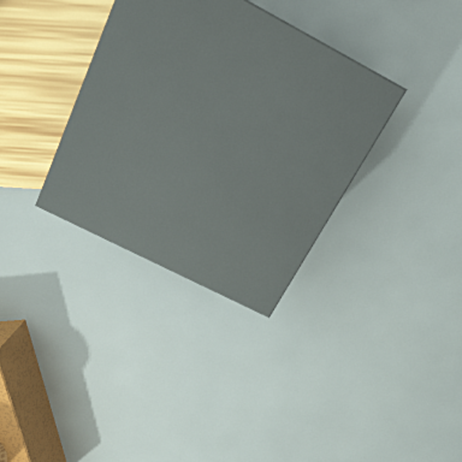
1. I wonder which is closer to the gripper fingertips, the box located at column 214, row 142 or the box located at column 15, row 386.
box located at column 214, row 142
2. Work out how far the gripper fingertips are from pixel column 359, row 451. I need it in millimetres.
305
3. Robot, is pixel column 409, row 147 under 500 mm from your finger tips? Yes or no?
Yes.
